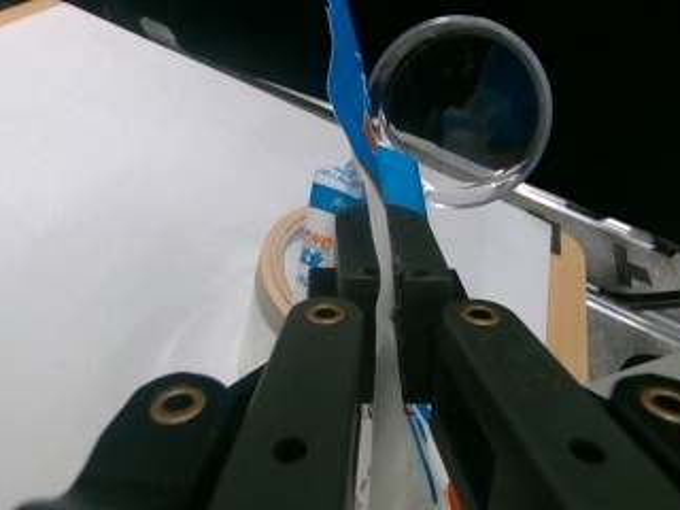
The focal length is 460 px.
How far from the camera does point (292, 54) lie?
3.995ft

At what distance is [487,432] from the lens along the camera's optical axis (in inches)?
2.39

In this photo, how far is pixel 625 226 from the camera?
1.45 m

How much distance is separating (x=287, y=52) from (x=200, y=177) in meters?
1.00

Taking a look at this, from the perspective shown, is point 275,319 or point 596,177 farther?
point 596,177

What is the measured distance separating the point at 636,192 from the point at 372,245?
1424 mm

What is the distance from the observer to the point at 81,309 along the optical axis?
0.834 feet

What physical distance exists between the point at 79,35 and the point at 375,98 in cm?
34.6

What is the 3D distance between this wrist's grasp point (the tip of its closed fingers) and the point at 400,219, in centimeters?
1.1

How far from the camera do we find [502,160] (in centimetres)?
19.9

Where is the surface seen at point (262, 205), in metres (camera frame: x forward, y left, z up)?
(0.340, 0.057, 0.037)

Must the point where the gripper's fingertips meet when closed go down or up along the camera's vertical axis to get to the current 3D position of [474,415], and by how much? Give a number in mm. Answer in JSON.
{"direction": "down", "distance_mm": 22}

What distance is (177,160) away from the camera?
346mm

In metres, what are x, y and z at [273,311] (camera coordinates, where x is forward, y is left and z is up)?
(0.182, 0.026, -0.022)

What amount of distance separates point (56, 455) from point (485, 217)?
0.35 m

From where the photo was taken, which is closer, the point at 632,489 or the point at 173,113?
the point at 632,489

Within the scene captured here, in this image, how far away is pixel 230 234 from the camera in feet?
1.03

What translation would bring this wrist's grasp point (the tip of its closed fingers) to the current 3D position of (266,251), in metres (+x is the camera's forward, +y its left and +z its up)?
(0.083, 0.042, 0.003)

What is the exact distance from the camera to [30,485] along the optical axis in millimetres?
199

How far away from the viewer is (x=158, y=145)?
0.35 m

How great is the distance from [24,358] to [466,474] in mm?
240

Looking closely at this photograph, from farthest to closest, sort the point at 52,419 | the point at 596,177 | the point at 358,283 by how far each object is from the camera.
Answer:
the point at 596,177 → the point at 52,419 → the point at 358,283

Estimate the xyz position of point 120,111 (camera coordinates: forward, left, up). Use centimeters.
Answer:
(36.3, 17.3, 11.3)

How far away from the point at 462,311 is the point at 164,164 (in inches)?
12.22

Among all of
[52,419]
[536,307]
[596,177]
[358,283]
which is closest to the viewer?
[358,283]

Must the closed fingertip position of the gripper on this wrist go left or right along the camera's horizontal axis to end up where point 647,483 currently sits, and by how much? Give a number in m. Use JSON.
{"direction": "right", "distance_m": 0.020}
